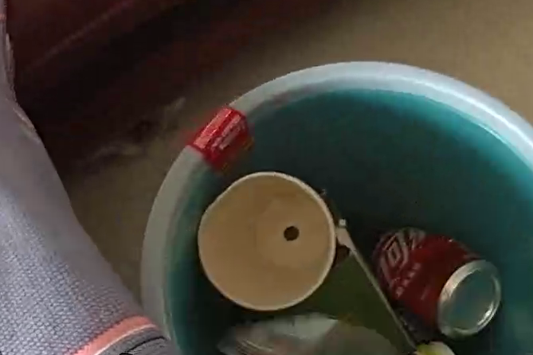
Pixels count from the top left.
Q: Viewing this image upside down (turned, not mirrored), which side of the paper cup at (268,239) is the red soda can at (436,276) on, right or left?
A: left
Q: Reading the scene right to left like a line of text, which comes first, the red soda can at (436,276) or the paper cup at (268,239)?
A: the red soda can
